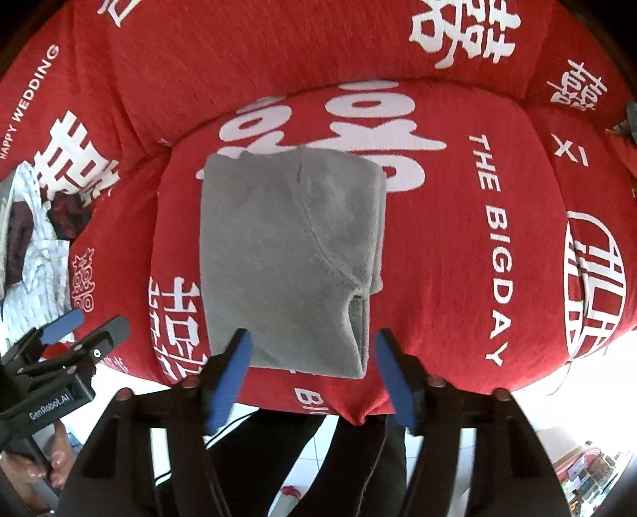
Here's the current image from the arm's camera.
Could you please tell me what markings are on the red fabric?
The red fabric is printed with white Chinese characters and English lettering, including "THE BIG DAY".
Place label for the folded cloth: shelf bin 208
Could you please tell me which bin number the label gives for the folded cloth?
The label gives bin number 208.
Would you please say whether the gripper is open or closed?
The gripper is open, with a wide gap between its jaws.
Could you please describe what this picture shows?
A folded grey cloth lies on a puffy red surface printed with white writing, with black and blue gripper jaws in the foreground, a pile of fabric items at the left and a person's dark-clothed legs below.
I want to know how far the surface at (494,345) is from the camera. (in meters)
0.242 m, roughly.
